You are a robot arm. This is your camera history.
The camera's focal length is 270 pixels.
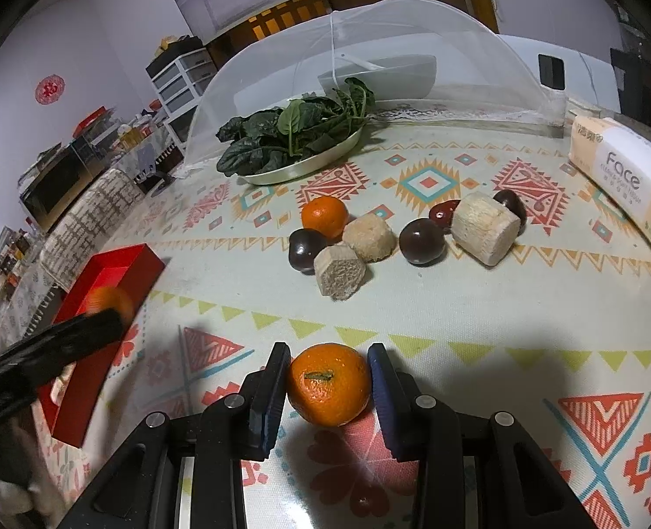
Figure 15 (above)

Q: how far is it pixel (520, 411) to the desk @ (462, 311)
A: about 6.1 cm
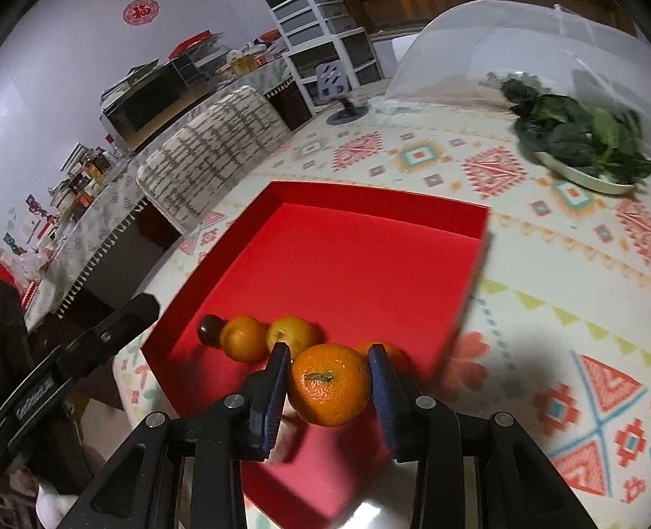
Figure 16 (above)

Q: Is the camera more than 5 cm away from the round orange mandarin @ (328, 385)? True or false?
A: true
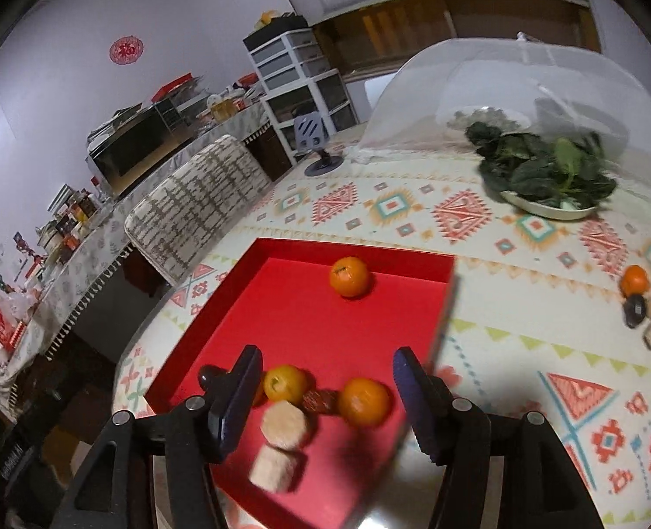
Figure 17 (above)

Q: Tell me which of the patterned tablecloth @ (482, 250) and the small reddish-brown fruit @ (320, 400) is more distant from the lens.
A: the patterned tablecloth
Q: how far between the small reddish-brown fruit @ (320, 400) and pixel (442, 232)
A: about 20.7 cm
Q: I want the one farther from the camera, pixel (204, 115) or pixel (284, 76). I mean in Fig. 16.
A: pixel (284, 76)
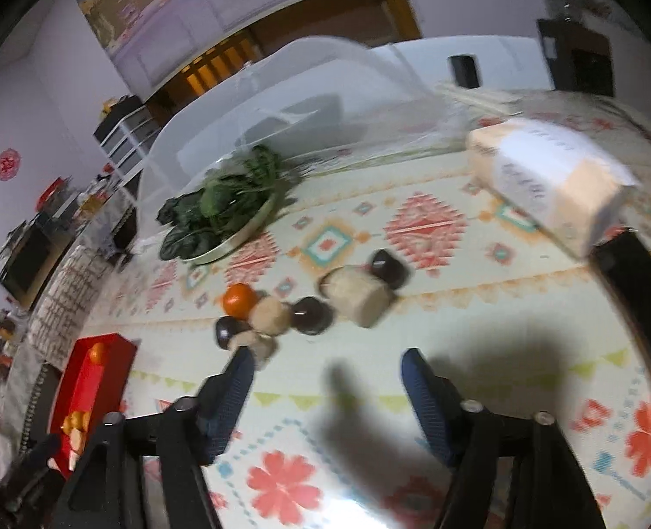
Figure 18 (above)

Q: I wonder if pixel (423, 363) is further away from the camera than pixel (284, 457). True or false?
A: false
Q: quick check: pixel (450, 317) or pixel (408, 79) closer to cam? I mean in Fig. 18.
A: pixel (450, 317)
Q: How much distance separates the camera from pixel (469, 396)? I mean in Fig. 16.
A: about 12.6 cm
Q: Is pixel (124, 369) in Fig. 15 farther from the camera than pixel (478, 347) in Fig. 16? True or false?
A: true
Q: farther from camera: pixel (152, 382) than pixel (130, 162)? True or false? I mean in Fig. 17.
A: false
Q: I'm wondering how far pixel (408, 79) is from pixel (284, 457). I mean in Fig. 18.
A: about 39.0 cm
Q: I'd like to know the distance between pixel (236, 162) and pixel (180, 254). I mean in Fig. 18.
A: about 14.4 cm
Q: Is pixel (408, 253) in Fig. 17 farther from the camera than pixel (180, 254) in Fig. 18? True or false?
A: false
